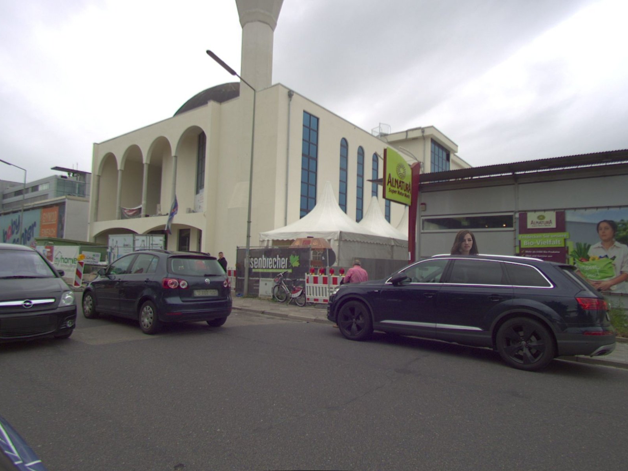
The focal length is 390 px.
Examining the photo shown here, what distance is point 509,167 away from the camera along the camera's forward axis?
1426 cm

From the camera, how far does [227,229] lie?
24238mm

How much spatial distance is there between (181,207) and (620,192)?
89.9 feet

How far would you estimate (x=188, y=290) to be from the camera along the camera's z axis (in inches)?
273

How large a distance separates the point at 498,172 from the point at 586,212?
3.07 metres

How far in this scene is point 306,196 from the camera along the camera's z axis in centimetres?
2551

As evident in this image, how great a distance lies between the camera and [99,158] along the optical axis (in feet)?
120

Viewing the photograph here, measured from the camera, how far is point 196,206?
98.2 feet

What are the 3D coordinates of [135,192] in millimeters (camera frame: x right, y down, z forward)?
(-18235, -4286, 39766)

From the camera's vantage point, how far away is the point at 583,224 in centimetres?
1320

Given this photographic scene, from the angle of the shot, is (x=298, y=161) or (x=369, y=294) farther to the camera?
(x=298, y=161)

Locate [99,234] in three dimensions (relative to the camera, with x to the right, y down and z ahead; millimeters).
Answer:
(-19633, -134, 35625)

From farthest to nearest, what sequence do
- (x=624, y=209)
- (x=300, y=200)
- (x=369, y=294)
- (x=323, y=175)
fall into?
(x=323, y=175), (x=300, y=200), (x=624, y=209), (x=369, y=294)

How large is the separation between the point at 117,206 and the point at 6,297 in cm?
3555

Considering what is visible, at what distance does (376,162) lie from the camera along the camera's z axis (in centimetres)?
3306

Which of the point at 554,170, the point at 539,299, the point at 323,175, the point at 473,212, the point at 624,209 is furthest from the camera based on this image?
the point at 323,175

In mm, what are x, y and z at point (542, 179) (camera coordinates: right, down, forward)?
(8180, -1964, 14089)

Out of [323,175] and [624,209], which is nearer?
[624,209]

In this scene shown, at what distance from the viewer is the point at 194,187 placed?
30.4 metres

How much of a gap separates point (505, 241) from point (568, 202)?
7.89 ft

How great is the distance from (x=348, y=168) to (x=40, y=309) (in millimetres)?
24993

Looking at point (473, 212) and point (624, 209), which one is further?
point (473, 212)

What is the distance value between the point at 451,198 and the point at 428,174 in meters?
1.68
